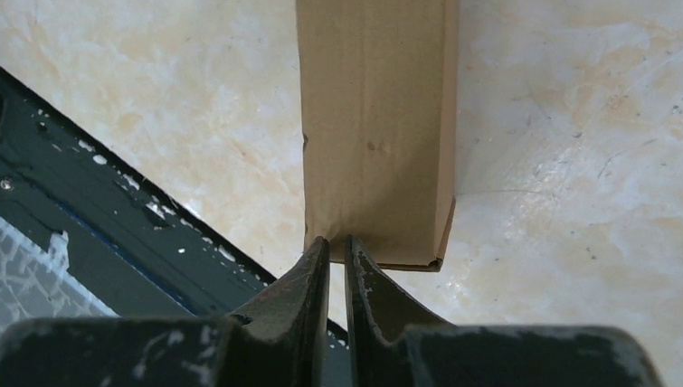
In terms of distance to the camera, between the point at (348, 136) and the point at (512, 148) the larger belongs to the point at (512, 148).
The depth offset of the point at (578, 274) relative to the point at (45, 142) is -3.8 in.
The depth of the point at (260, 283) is 11.2 in.
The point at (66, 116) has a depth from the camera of 12.0 in.
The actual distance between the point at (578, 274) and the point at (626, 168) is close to 2.5 in.
